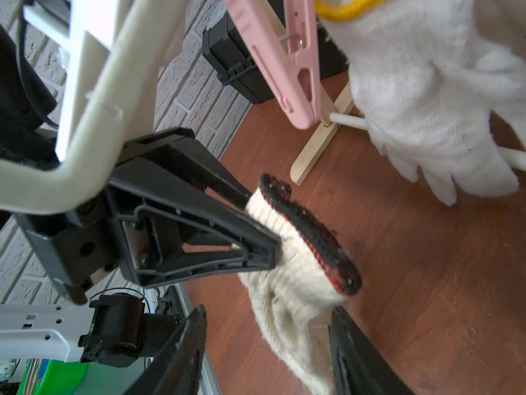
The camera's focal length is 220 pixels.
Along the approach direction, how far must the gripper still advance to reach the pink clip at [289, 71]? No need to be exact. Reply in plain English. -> The forward distance from the fingertips along the tool axis to the pink clip at [289, 71] is 5 cm.
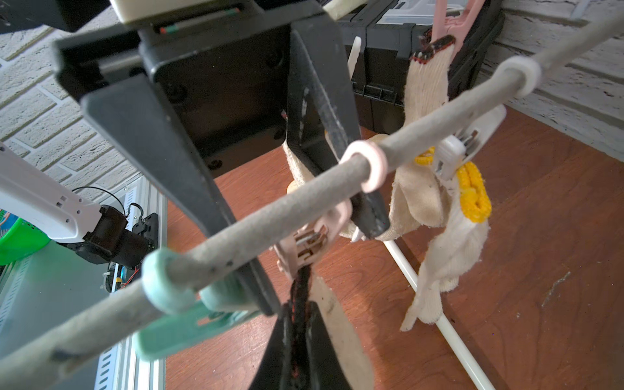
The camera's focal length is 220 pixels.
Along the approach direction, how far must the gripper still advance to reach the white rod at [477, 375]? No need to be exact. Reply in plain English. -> The forward distance from the fingertips along the tool axis to the white rod at [477, 375] is 6 cm.
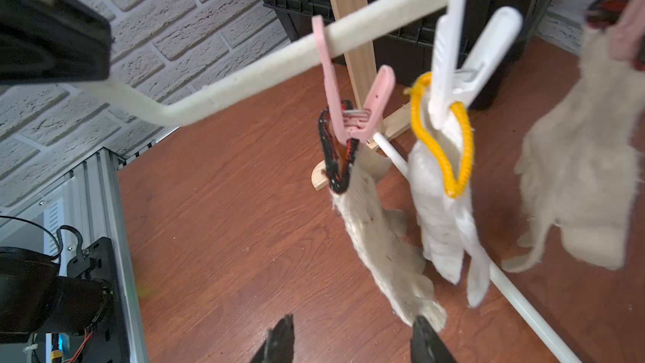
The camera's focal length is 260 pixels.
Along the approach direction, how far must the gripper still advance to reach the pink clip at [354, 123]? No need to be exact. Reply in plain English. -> The forward distance from the fingertips along the tool axis to the pink clip at [354, 123] is 9 cm.
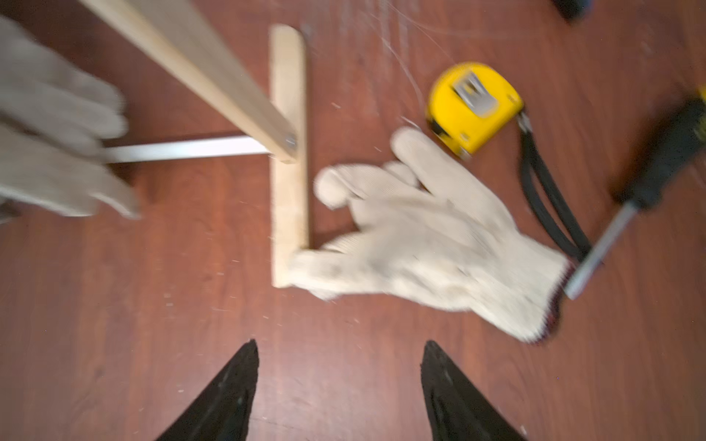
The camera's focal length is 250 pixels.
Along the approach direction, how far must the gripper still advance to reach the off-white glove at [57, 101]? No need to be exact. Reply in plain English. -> The forward distance from the fingertips along the tool axis to the off-white glove at [57, 101] is 15 cm.
